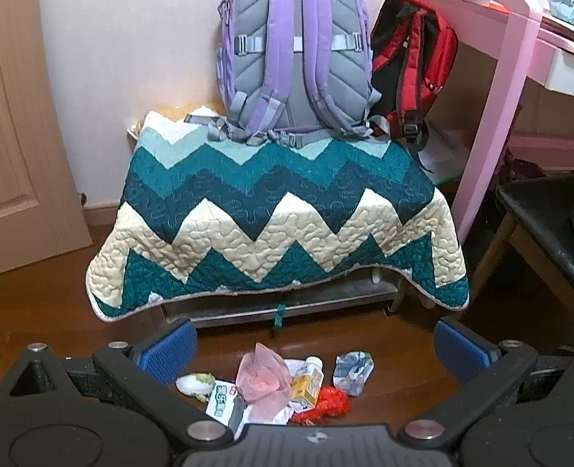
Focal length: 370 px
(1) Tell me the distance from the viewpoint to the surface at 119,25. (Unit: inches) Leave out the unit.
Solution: 31.0
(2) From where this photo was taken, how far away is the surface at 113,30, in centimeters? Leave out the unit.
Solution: 79.1
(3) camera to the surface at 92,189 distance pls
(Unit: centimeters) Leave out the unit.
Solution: 108.4
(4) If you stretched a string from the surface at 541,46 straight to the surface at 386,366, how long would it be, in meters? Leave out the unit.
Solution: 0.764
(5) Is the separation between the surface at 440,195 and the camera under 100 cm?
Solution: yes
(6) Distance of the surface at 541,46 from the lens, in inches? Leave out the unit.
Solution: 18.5
